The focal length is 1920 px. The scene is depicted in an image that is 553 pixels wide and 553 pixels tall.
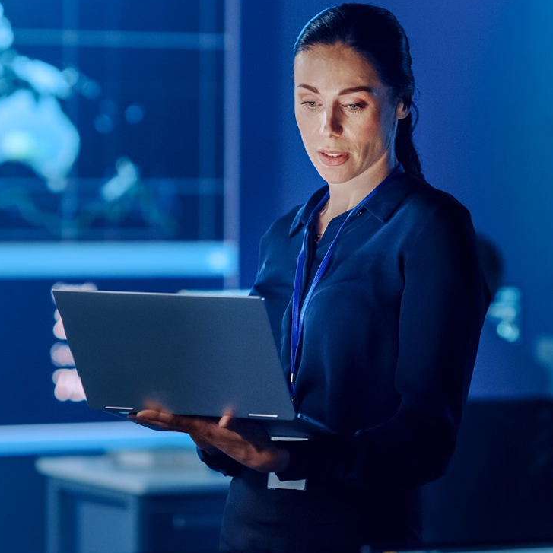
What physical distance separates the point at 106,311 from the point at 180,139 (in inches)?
216

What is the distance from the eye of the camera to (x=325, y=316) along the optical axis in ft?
9.54

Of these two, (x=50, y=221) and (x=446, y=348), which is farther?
(x=50, y=221)

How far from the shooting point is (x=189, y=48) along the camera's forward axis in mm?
7965

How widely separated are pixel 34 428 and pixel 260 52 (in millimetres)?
3154

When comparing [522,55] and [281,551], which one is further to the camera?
[522,55]

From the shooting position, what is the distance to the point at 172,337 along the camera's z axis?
101 inches

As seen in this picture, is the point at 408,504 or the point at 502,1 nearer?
the point at 408,504

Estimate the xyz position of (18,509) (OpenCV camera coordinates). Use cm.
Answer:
(-105, 95, 782)

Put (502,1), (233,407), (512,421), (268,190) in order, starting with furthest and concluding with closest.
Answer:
(502,1)
(512,421)
(268,190)
(233,407)

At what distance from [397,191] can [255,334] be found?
58 centimetres

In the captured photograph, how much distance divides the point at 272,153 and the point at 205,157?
3759 mm

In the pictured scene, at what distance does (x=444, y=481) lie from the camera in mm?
5779

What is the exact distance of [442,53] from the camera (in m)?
3.71

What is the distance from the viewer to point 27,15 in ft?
25.7

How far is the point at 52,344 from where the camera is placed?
7743 millimetres

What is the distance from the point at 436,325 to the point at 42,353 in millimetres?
5144

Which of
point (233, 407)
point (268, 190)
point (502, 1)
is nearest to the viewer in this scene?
point (233, 407)

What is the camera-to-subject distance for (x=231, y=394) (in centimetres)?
257

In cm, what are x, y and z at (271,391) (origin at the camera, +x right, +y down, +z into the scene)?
(-1, 15, 252)

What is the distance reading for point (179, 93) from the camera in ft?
26.2

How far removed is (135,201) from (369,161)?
4.96 metres

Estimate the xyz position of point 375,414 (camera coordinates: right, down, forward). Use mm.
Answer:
(148, 207, 2875)
